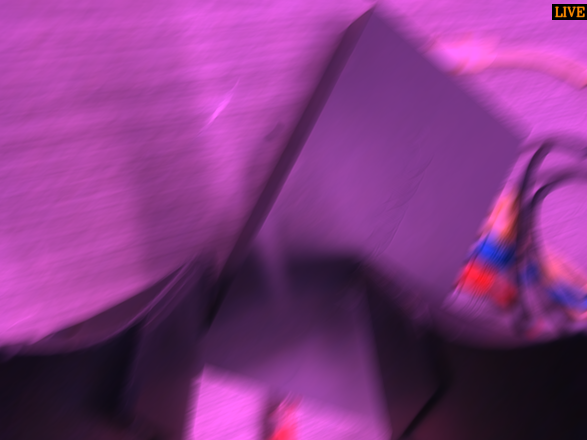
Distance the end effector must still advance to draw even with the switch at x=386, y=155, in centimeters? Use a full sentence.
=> For the fingertips to be even with the switch at x=386, y=155, the arm must advance 3.5 cm.
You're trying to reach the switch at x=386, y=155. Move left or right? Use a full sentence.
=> In this image, the switch at x=386, y=155 sits on the gripper's right.
